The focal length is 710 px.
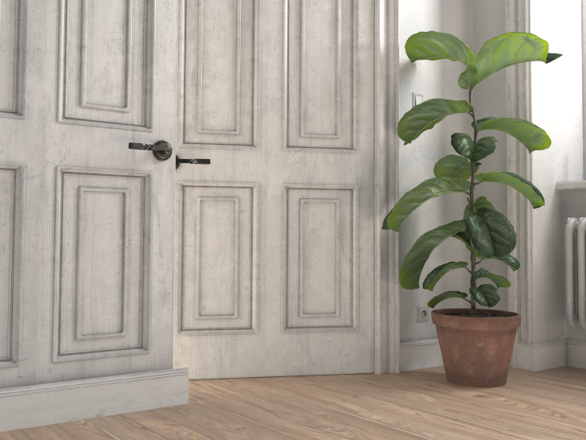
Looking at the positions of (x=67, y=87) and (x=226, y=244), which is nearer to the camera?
(x=67, y=87)

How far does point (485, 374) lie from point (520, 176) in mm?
1071

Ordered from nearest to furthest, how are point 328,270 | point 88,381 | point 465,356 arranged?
point 88,381 < point 465,356 < point 328,270

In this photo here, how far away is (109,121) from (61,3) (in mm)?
453

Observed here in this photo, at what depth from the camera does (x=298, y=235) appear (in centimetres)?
335

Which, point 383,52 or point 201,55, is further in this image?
point 383,52

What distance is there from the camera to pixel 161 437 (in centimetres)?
230

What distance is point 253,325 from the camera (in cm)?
328

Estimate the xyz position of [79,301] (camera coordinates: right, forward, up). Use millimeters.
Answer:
(-779, 2551, -298)

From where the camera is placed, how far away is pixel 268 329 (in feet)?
10.8

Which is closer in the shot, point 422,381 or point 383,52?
point 422,381

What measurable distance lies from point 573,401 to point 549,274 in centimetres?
89

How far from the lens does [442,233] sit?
10.9ft

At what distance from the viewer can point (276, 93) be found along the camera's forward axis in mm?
3317

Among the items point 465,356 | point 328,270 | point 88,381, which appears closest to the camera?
point 88,381

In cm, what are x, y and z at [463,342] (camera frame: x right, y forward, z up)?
(74, 312, -53)

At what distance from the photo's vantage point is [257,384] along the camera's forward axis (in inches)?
123

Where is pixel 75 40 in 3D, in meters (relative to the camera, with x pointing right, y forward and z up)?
(-0.80, 2.56, 0.66)

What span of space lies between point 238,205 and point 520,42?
4.71ft

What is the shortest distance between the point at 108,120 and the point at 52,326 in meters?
0.78

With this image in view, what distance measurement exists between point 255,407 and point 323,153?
4.13 feet

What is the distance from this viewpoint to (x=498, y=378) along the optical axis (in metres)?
3.13

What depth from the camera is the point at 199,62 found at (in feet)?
10.6
